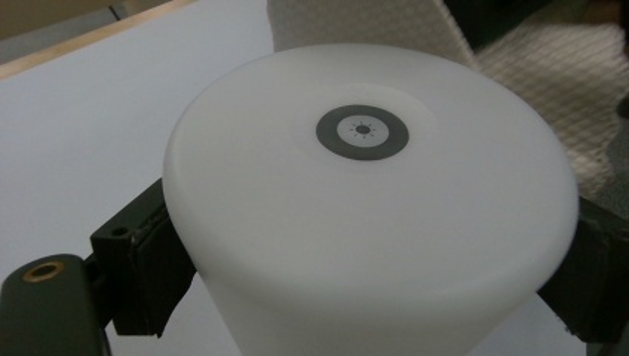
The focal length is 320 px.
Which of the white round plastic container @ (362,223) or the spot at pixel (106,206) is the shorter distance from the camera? white round plastic container @ (362,223)
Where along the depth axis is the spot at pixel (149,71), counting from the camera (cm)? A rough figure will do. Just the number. 33
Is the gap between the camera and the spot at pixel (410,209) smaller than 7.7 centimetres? yes
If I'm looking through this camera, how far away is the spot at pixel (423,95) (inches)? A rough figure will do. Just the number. 3
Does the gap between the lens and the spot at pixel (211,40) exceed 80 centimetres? no
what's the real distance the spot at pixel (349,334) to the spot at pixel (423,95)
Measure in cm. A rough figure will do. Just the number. 5
